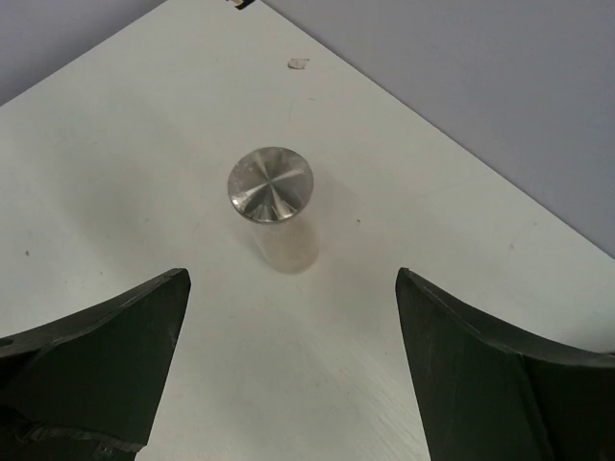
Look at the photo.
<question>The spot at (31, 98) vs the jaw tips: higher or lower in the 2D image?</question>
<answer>Higher</answer>
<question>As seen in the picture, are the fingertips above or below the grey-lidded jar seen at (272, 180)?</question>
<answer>Below</answer>
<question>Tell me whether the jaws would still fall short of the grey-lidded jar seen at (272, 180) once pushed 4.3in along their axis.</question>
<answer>Yes</answer>
